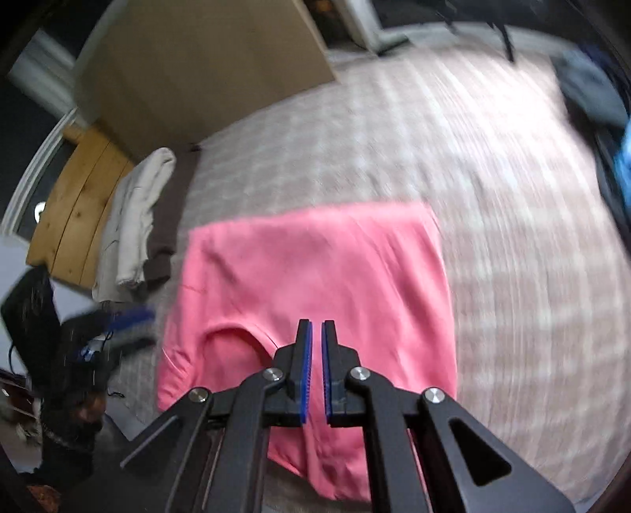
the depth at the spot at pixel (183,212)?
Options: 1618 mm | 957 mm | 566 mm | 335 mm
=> 335 mm
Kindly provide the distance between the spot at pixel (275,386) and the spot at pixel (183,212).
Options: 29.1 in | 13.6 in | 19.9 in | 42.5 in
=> 13.6 in
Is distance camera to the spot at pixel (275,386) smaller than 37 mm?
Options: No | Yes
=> No
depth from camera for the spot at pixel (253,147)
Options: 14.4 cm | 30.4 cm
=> 30.4 cm
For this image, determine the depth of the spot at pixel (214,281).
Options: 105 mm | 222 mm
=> 222 mm
